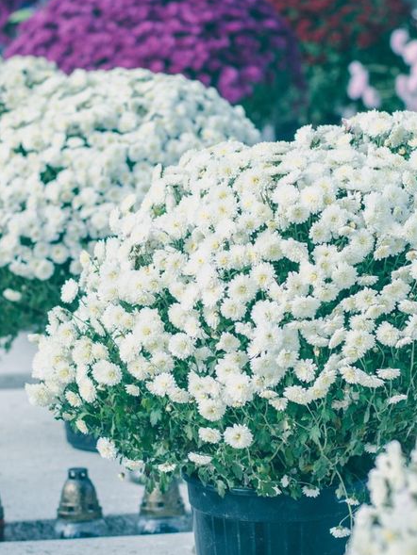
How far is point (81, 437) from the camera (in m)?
4.56
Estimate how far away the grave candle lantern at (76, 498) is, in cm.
386.1
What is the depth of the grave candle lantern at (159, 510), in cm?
394.5
